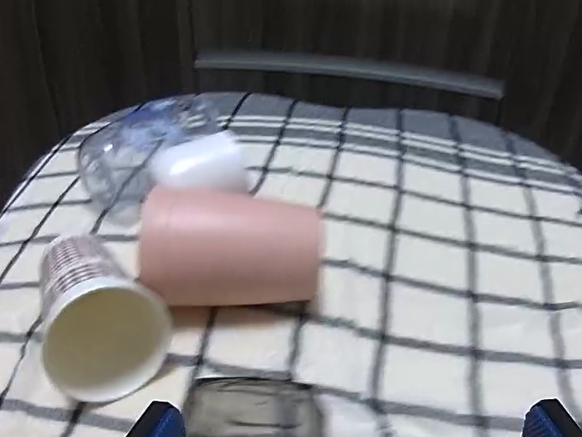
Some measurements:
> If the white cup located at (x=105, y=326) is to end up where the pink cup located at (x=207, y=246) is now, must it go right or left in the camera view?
Right
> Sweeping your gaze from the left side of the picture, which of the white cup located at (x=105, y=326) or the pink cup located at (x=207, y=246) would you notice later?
The pink cup
